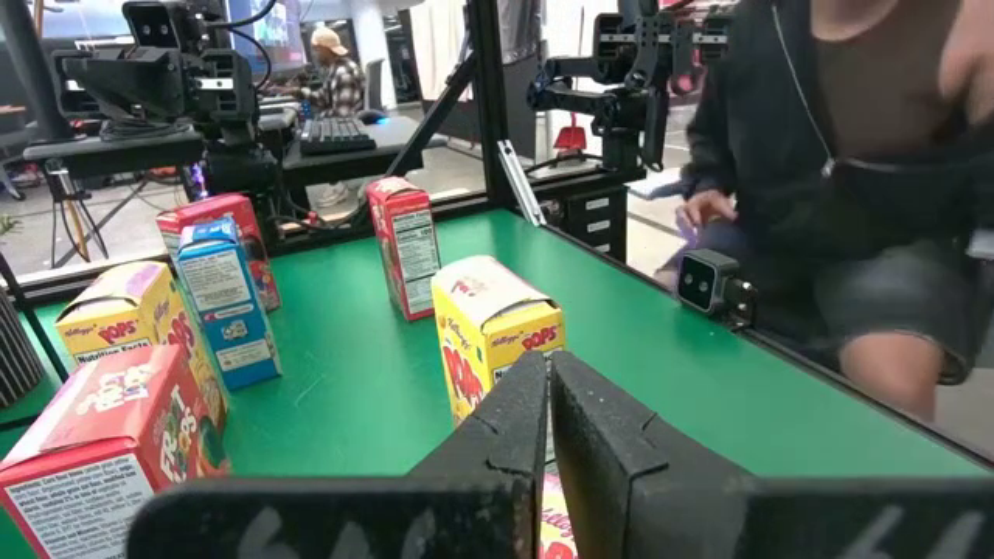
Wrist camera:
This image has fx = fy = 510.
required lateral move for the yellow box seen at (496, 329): left
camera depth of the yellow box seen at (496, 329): 21.6 cm
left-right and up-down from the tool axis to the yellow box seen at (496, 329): 1.3 cm to the left, 3.7 cm down
